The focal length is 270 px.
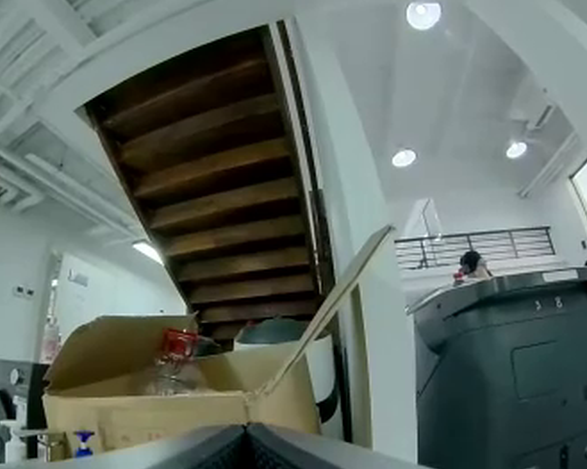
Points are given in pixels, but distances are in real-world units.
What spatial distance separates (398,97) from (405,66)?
0.46 m

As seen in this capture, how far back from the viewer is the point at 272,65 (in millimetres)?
1427

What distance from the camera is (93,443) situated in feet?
0.93

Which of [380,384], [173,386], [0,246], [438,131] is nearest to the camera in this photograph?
[380,384]

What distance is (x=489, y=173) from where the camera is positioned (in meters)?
4.88

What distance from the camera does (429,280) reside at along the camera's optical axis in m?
5.34

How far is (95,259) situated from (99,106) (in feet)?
6.30

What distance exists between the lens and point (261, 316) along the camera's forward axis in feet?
7.71

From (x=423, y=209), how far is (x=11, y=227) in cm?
662.4

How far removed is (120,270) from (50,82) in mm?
2517

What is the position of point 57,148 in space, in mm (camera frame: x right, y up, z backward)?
(-1838, 802, -1717)

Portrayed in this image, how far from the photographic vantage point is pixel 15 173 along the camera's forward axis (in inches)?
61.16

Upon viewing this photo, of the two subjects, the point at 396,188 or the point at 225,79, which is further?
the point at 396,188

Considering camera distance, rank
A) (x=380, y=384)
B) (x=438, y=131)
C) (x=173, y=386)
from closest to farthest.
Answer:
(x=380, y=384) → (x=173, y=386) → (x=438, y=131)

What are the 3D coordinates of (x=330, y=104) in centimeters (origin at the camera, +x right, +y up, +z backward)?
(12.2, 41.1, -85.2)

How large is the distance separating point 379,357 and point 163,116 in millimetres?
1793

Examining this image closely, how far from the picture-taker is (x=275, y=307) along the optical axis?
7.732 feet

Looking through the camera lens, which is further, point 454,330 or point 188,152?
point 188,152

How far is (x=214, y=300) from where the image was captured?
7.501ft

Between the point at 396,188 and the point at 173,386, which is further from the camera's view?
the point at 396,188

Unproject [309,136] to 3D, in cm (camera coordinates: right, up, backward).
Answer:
(12.6, 72.7, -203.2)

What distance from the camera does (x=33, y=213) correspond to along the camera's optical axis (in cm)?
201.2

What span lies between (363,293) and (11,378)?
1.32 meters
